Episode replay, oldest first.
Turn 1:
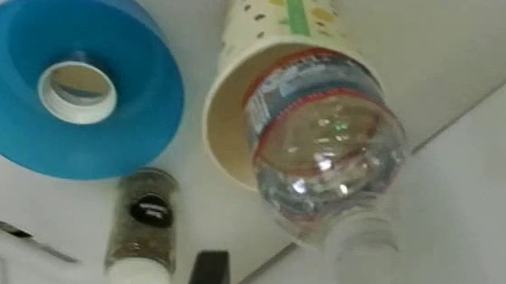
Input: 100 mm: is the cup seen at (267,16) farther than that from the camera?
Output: yes
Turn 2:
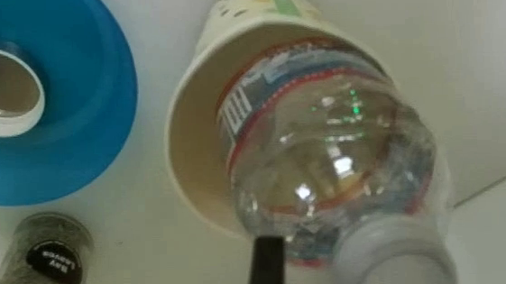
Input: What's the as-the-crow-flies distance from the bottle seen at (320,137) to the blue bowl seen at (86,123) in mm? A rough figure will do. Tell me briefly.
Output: Straight line: 179 mm.
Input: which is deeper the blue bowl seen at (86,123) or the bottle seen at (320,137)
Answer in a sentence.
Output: The farther one is the blue bowl.
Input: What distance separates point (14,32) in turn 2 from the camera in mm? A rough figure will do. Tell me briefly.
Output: Estimated at 314 mm.
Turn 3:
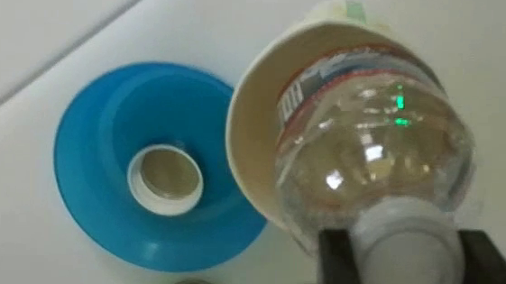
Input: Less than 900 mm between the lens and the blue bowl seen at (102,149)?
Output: yes
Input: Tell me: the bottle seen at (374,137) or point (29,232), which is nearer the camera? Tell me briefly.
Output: The bottle seen at (374,137), I think.
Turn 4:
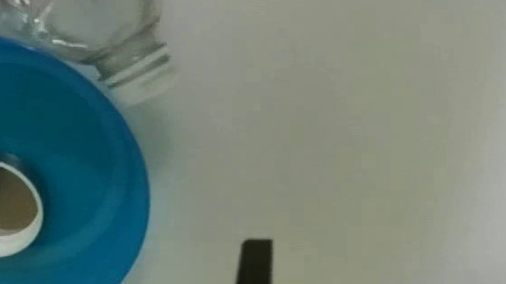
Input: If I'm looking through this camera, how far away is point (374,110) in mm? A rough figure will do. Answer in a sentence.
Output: That's 294 mm.
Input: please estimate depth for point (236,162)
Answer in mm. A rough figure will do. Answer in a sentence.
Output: I'd say 295 mm.
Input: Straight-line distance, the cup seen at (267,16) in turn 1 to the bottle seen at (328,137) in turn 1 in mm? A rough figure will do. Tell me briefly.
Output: Around 86 mm.
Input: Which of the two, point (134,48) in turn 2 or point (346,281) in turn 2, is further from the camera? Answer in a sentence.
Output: Point (134,48) in turn 2 is further.
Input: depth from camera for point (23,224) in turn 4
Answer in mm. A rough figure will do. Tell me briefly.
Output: 289 mm, roughly.
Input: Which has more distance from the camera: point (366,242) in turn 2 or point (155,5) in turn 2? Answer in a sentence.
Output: That's point (155,5) in turn 2.
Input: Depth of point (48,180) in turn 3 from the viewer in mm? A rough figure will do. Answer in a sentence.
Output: I'd say 414 mm.
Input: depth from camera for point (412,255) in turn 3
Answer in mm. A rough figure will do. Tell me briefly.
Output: Somewhere near 152 mm.
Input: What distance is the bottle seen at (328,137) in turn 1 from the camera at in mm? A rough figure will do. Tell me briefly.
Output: Roughly 237 mm from the viewpoint.
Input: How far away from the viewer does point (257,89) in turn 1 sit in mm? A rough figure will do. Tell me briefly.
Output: Approximately 267 mm.
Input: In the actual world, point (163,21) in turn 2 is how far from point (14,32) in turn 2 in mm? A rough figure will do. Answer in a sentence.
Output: The distance is about 68 mm.
